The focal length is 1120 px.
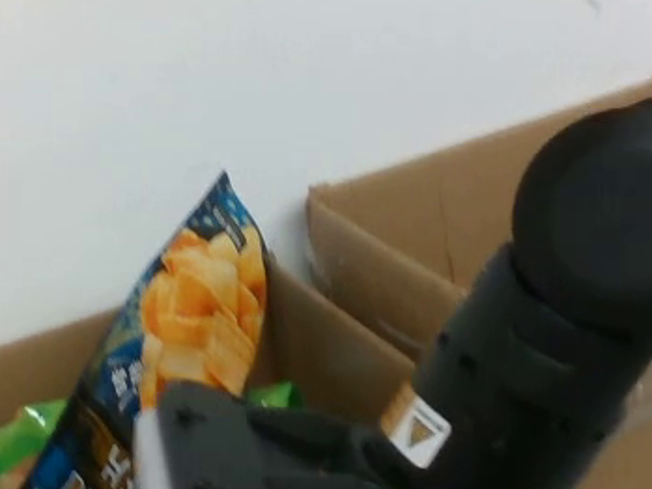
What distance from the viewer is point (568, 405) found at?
31.1 cm

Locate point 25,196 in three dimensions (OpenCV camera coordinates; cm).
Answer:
(-16.0, -2.6, 59.1)

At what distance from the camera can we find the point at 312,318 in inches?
23.74

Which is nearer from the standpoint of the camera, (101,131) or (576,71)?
(101,131)

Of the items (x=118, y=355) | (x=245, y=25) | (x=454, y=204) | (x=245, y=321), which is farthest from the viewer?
(x=454, y=204)

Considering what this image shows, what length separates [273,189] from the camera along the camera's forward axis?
654mm

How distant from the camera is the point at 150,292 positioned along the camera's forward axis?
48.7 centimetres

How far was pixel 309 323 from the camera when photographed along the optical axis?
1.997 ft

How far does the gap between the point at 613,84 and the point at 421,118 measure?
138 mm

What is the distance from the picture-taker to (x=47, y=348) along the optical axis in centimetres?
59.6

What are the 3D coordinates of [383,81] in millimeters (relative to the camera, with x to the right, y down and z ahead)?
(33, -94, 664)

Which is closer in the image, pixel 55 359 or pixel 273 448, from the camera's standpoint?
pixel 273 448

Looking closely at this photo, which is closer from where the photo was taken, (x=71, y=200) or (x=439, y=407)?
(x=439, y=407)

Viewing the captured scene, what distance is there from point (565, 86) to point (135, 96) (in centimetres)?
27.6

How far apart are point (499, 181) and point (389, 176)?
0.076 metres

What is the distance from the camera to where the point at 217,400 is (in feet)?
1.072

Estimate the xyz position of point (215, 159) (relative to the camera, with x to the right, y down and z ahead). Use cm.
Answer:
(-6.2, -4.8, 63.3)

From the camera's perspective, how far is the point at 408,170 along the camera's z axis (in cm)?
66.1

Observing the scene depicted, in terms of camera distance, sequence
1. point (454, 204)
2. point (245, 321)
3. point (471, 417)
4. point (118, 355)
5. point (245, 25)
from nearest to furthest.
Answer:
1. point (471, 417)
2. point (118, 355)
3. point (245, 321)
4. point (245, 25)
5. point (454, 204)

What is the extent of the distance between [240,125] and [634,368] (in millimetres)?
359

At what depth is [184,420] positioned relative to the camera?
12.23 inches

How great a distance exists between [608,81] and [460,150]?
0.124 meters

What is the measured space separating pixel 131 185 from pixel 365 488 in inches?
13.17
